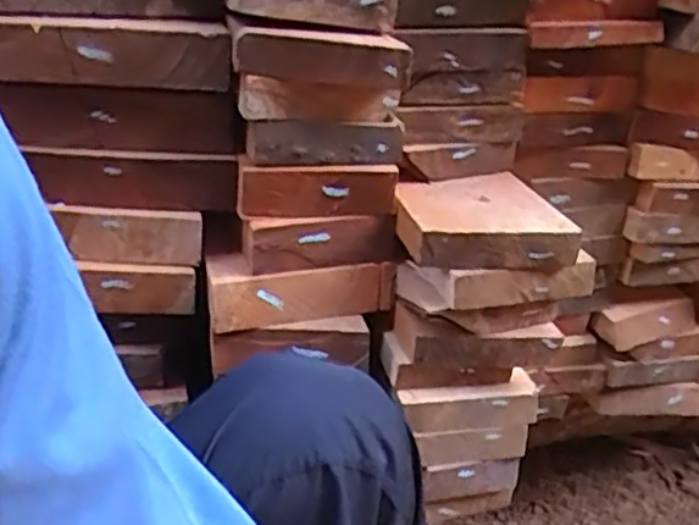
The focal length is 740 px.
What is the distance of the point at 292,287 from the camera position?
589mm

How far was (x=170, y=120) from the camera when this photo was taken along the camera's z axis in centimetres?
56.0

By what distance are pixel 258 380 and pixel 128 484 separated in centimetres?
9.9

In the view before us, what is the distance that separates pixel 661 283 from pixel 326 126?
429mm

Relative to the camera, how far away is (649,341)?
2.566 ft

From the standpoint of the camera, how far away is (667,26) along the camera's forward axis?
627 mm

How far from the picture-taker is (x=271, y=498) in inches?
13.60

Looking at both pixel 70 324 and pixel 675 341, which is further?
pixel 675 341

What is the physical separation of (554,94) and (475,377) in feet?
0.85

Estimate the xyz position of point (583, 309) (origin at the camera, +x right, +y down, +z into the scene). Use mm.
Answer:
(247, 49, 771)

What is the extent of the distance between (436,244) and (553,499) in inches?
22.65

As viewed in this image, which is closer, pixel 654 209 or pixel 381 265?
pixel 381 265

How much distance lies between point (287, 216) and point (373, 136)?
91 millimetres

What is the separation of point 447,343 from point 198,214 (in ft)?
0.71

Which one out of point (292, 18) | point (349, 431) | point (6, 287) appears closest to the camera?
point (6, 287)

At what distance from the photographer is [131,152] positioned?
1.842 feet

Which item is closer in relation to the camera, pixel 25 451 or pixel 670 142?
pixel 25 451

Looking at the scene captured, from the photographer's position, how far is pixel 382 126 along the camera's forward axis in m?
0.58

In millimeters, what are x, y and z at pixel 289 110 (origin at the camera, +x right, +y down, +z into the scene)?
(-43, -109, 540)

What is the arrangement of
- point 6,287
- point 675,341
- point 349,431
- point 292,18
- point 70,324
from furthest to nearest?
1. point 675,341
2. point 292,18
3. point 349,431
4. point 70,324
5. point 6,287

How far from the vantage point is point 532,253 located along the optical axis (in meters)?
0.55

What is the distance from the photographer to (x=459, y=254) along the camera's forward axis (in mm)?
548

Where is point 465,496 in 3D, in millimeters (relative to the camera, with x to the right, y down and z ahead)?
(100, 202, 639)
